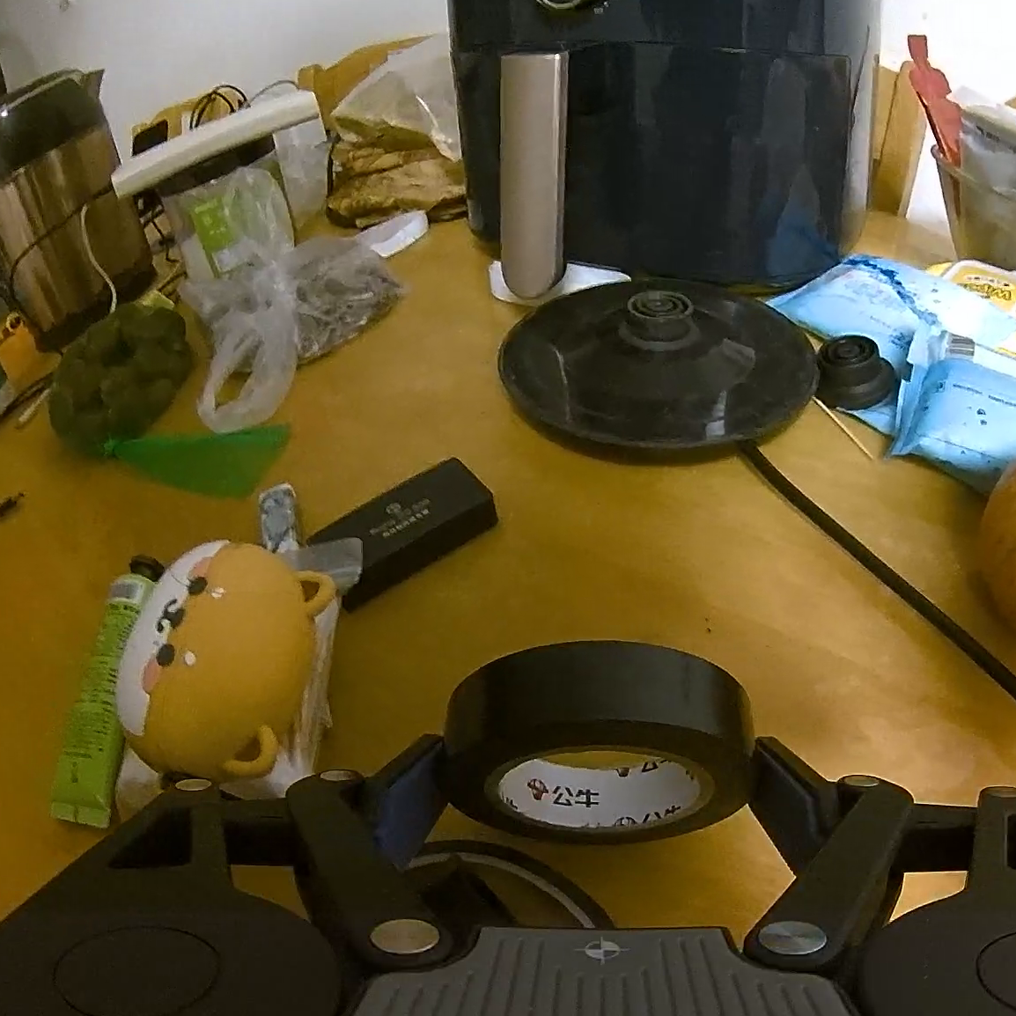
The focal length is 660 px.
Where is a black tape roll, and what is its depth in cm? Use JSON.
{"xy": [598, 710], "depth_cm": 10.9}
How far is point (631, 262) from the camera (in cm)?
33.6
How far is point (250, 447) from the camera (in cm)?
28.8
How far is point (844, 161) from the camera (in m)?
0.294
